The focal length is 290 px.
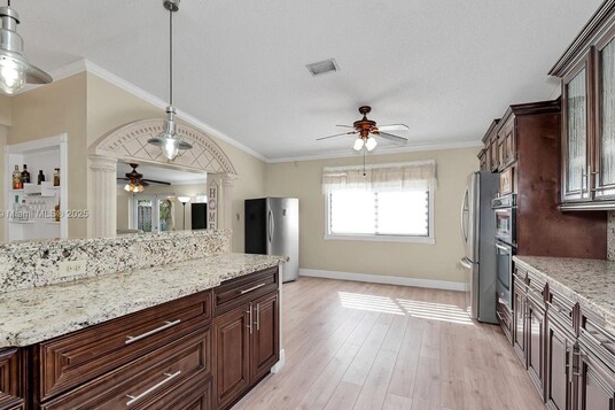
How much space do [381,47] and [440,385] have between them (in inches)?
104

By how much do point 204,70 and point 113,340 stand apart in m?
2.49

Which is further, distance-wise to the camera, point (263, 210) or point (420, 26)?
point (263, 210)

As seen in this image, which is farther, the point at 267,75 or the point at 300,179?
the point at 300,179

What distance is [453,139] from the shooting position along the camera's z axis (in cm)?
472

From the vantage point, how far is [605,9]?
1544 mm

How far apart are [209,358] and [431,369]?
183 centimetres

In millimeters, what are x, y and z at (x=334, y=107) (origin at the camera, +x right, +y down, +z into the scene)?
(322, -1159, 3513)

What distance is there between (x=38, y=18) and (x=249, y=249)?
4131 millimetres

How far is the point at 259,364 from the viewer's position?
209 cm

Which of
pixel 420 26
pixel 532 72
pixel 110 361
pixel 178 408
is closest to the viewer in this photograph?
pixel 110 361

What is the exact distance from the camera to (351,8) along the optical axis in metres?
1.96

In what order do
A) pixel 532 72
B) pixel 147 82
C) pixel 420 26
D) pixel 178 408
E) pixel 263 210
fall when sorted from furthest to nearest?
pixel 263 210 > pixel 147 82 > pixel 532 72 > pixel 420 26 > pixel 178 408

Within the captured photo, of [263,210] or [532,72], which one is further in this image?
[263,210]

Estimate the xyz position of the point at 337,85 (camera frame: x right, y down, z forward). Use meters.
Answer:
(0.31, -1.20, 2.98)

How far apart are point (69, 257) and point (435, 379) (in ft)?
8.52

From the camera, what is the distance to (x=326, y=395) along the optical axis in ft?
6.65

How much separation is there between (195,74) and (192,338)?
2.47m

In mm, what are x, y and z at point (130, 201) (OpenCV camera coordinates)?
(-5410, -87, 8881)

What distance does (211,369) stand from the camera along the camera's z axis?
1635 mm

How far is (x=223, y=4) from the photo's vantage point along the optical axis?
77.5 inches

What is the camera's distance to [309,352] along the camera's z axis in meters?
2.67

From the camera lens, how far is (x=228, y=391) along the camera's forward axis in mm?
1787
